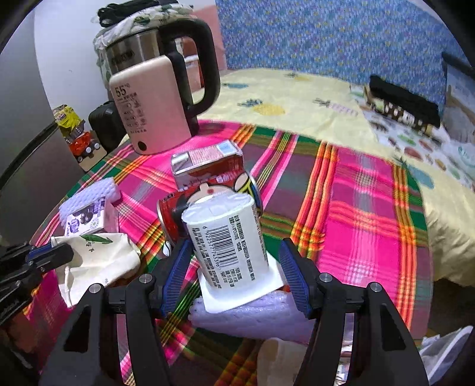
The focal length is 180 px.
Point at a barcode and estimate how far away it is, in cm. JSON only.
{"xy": [220, 239], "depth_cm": 9.7}
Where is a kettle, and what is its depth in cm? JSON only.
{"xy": [149, 85], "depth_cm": 21.3}
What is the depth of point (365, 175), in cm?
20.3
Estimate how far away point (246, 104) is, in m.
0.602
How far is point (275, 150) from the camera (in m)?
0.261
